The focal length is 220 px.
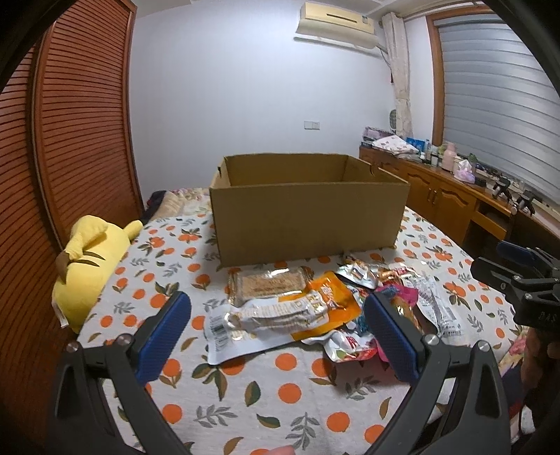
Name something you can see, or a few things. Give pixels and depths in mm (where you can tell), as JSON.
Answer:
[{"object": "orange packet", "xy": [335, 298], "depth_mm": 220}, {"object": "open cardboard box", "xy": [308, 217], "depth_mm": 294}, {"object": "slatted wooden wardrobe", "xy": [70, 122]}, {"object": "yellow plush toy", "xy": [87, 259]}, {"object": "silver cracker pack", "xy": [276, 315], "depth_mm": 205}, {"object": "clear cracker pack", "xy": [269, 285]}]

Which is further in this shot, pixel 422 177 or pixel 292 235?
pixel 422 177

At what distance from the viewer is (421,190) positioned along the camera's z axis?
4.631ft

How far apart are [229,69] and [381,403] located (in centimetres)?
233.9

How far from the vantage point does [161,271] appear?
0.981 feet

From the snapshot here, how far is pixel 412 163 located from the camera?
1454 mm

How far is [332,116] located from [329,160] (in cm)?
191.8

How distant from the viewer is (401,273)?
11.31 inches

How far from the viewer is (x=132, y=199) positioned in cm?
105.1

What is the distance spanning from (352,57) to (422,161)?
1395mm

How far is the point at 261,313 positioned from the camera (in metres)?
0.208

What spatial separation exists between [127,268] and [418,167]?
1.854 metres

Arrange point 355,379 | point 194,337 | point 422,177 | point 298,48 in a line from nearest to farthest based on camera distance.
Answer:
point 355,379
point 194,337
point 422,177
point 298,48

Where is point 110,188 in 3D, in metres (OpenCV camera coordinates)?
(-0.825, -0.214, 0.802)

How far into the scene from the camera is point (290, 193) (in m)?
0.269

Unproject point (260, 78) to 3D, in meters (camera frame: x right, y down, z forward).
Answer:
(-0.168, -1.500, 1.710)

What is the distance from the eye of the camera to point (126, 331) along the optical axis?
0.193m

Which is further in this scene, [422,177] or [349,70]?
[349,70]
